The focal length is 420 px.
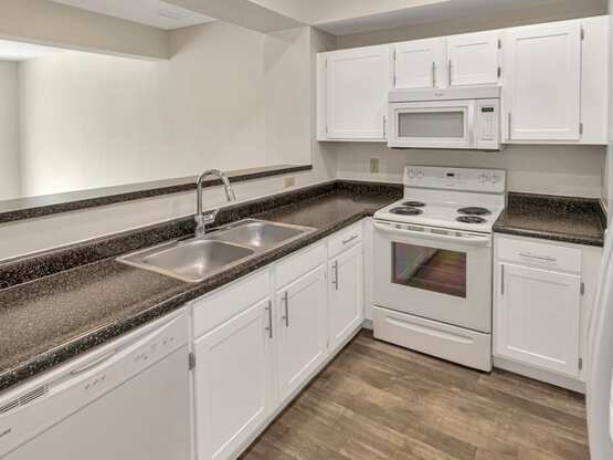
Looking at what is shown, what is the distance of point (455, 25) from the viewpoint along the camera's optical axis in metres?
2.94

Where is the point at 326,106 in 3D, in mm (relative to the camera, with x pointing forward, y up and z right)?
(3256, 957, 158)

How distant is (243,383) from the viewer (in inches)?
70.8

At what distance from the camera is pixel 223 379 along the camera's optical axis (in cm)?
168

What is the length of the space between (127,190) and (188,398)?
104 centimetres

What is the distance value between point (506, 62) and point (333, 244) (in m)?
1.51

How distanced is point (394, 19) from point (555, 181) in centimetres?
159

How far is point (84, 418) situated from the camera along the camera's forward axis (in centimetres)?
116

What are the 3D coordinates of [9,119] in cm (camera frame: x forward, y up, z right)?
(685, 174, -469)

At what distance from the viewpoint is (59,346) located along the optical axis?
3.58 ft

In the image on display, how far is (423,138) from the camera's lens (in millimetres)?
2757

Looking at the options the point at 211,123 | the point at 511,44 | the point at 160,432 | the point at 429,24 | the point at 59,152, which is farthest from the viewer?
the point at 59,152

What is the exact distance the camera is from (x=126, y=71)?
499 cm

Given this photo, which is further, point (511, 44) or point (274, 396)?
point (511, 44)

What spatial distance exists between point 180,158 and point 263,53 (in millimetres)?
1660

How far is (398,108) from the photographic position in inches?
111

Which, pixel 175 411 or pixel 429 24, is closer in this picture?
pixel 175 411

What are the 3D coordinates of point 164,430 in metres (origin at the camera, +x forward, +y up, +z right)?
(1.41, -0.66, -0.47)

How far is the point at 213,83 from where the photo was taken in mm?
4300

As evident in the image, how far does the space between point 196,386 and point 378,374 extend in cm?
131

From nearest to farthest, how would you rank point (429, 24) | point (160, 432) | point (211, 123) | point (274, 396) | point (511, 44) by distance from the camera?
point (160, 432)
point (274, 396)
point (511, 44)
point (429, 24)
point (211, 123)

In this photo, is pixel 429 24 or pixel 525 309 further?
pixel 429 24

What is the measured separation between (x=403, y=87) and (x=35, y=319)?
2488 millimetres
